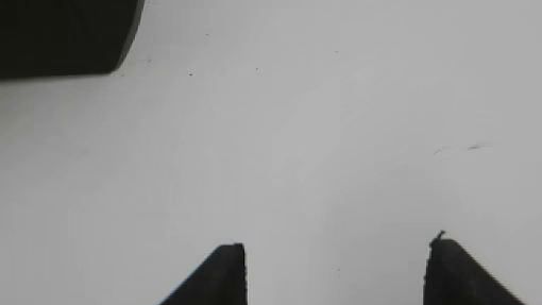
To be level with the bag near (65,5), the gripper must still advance 11.9 in.
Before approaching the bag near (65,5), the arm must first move 7.5 in to the left and 1.1 in up.
